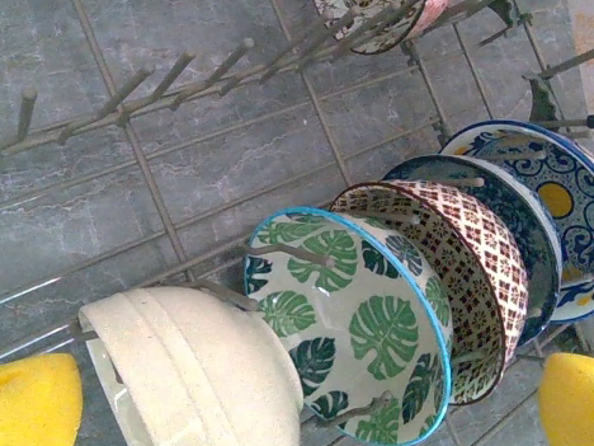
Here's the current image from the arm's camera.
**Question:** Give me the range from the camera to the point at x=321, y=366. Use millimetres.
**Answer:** 282 millimetres

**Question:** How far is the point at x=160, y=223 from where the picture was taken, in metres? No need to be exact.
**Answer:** 0.29 metres

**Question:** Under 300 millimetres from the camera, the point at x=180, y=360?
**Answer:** yes

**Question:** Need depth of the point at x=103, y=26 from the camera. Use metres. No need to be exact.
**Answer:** 0.29 metres

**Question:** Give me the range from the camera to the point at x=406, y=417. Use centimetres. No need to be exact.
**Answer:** 24 centimetres

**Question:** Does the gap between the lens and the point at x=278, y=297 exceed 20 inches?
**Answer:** no

